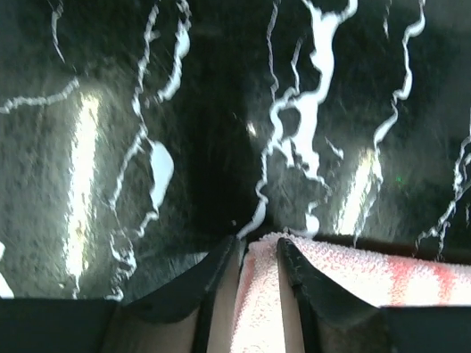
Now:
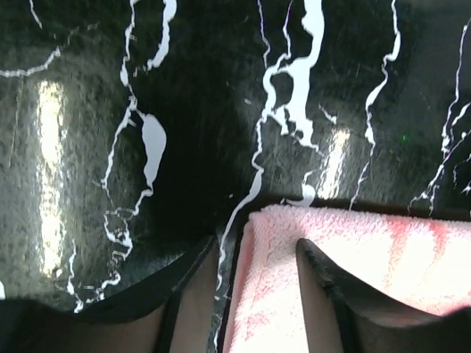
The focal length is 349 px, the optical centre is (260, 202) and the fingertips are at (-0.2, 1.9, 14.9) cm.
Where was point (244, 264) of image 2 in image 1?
[242, 294]
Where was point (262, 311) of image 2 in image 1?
[259, 339]
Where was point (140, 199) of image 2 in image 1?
[146, 221]
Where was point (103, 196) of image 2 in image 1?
[110, 216]
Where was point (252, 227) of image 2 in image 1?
[252, 258]
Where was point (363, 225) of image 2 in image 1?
[362, 264]
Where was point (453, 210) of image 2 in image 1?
[465, 249]
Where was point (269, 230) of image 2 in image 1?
[269, 259]
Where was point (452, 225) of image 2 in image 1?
[460, 270]
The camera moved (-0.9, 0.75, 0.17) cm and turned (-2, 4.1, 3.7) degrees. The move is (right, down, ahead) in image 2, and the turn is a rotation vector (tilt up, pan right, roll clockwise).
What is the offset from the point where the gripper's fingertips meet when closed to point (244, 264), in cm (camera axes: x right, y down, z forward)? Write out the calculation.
Same point in image 1: (242, 294)
Lens distortion: small
Without the rotation = (242, 294) rotated by (2, -4.1, -3.7) degrees = (223, 283)
Parallax in x = 223 - 244 = -21 px
Pixels from centre = 223 - 260 = -37 px
Depth = (focal length * move right - pixels from centre * move ahead) / parallax = (349 * (-0.9) - (-37) * 0.17) / (-21) = (-314.1 - (-6.29)) / (-21) = -307.81 / (-21) = 14.7 cm
Right of the camera = (x - centre x) * depth / focal length = (244 - 260) * 14.7 / 349 = -0.7 cm
Down from the camera = (y - centre y) * depth / focal length = (264 - 202) * 14.7 / 349 = 2.6 cm
From the fingertips = (right, down, depth) - fingertips = (-0.7, 2.6, 14.7) - (-0.2, 1.9, 14.9) = (-0.5, 0.7, -0.2) cm
Would closing now pinch that exact spot? yes
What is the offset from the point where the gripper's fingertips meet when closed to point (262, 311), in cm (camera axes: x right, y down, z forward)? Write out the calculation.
Same point in image 1: (259, 339)
Lens distortion: small
Without the rotation = (259, 339) rotated by (2, -4.1, -3.7) degrees = (243, 326)
Parallax in x = 243 - 262 = -19 px
Pixels from centre = 243 - 260 = -17 px
Depth = (focal length * move right - pixels from centre * move ahead) / parallax = (349 * (-0.9) - (-17) * 0.17) / (-19) = (-314.1 - (-2.89)) / (-19) = -311.21 / (-19) = 16.4 cm
Right of the camera = (x - centre x) * depth / focal length = (262 - 260) * 16.4 / 349 = 0.1 cm
Down from the camera = (y - centre y) * depth / focal length = (311 - 202) * 16.4 / 349 = 5.1 cm
From the fingertips = (right, down, depth) - fingertips = (0.1, 5.1, 16.4) - (-0.2, 1.9, 14.9) = (0.3, 3.2, 1.5) cm
Would closing now pinch that exact spot? no
